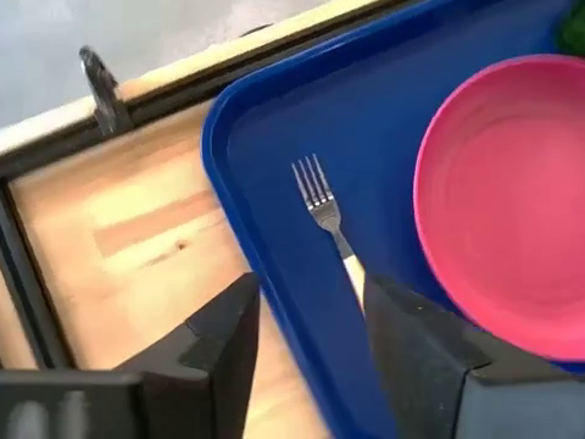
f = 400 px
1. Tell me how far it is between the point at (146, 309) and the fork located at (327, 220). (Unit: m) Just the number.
0.17
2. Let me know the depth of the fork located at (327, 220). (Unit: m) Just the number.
0.34
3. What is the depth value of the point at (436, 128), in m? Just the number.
0.33
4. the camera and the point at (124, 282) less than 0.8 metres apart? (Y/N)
Y
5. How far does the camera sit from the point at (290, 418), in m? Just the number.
0.32
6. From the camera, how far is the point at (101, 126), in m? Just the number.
0.32
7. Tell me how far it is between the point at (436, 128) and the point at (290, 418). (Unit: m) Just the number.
0.27
